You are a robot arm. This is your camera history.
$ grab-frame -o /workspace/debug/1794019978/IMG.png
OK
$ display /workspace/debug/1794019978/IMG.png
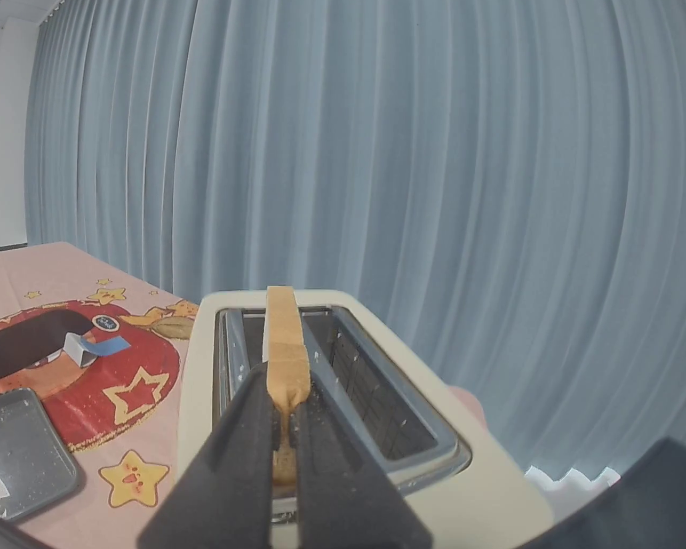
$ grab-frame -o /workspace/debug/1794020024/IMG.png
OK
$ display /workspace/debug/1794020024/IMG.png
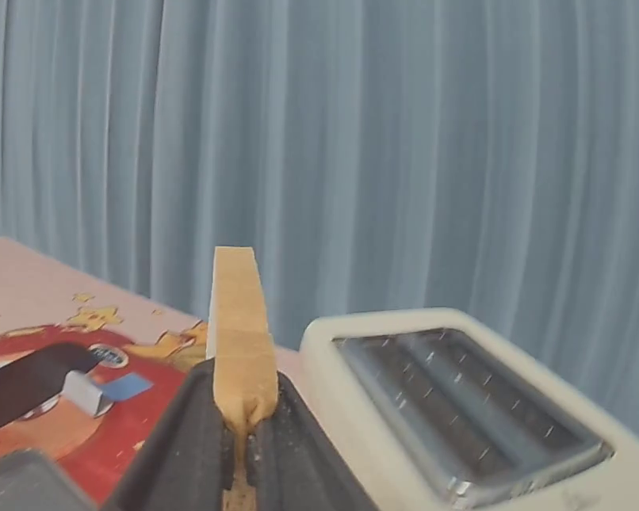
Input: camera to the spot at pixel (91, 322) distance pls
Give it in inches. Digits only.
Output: 21.9
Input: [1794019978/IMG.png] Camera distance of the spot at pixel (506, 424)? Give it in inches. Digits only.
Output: 36.6
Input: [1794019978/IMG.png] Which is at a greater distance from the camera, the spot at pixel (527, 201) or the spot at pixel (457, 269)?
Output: spot at pixel (457, 269)
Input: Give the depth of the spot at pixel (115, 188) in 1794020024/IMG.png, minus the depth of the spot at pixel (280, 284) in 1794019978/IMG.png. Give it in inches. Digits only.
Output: 11.4
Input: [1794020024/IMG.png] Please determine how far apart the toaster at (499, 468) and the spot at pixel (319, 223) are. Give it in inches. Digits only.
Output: 35.7
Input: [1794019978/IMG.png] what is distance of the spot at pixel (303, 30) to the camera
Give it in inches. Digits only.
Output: 28.2
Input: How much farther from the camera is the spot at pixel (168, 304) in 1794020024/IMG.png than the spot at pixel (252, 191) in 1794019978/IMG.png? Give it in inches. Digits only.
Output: 14.0
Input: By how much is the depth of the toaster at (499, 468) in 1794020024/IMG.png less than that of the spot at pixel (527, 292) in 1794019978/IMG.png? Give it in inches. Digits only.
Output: 24.4
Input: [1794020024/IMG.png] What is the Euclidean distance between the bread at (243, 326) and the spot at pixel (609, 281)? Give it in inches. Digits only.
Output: 38.2
